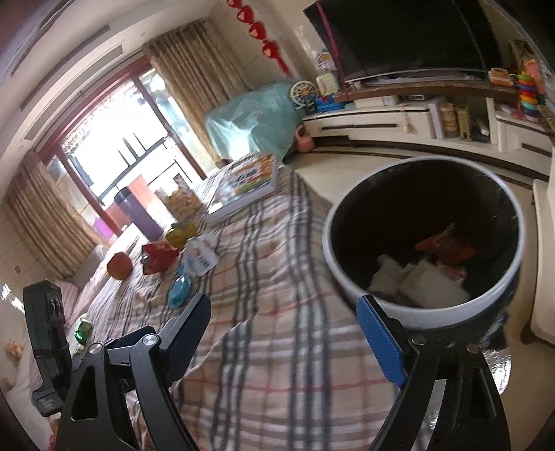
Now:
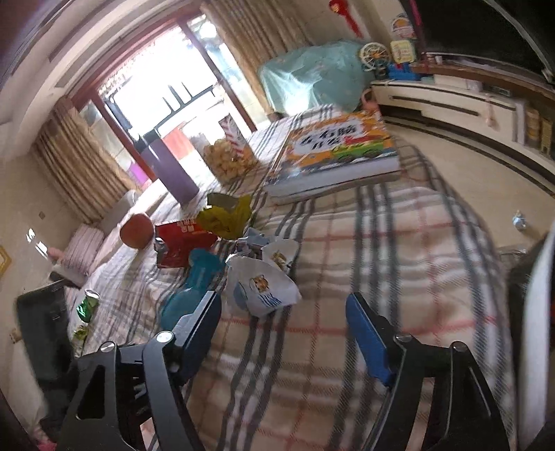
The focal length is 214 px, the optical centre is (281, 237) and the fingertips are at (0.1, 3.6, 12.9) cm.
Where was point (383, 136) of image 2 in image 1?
[268, 172]
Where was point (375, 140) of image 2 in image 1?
[263, 176]
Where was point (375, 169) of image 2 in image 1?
[260, 194]
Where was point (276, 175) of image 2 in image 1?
[210, 209]
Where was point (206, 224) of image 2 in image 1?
[172, 240]
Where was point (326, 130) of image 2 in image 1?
[240, 176]
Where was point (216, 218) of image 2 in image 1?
[177, 236]
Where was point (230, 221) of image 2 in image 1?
[184, 236]
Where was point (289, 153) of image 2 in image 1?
[218, 195]
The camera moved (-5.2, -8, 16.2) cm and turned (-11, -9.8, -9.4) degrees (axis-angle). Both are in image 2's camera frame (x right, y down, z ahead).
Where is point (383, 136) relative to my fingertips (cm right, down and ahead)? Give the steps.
In image 1: (268, 172)
Lens distortion: too large to triangulate
Estimated depth ≈ 21.6 cm
Right of the camera ≈ 12.3 cm
Down from the camera ≈ -12.3 cm
From the fingertips = (right, down, depth) − fingertips = (12.3, -12.3, 21.6) − (0.1, 3.6, 12.9) = (12.2, -15.9, 8.7) cm
Would closing now pinch that exact spot? no
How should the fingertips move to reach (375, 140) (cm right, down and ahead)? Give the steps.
In image 1: (263, 176)
Lens distortion: too large to triangulate
Estimated depth ≈ 21.7 cm
Right of the camera ≈ 11.2 cm
Down from the camera ≈ -11.6 cm
From the fingertips = (right, down, depth) − fingertips = (11.2, -11.6, 21.7) − (0.1, 3.6, 12.9) = (11.1, -15.2, 8.8) cm
Would closing now pinch that exact spot? no
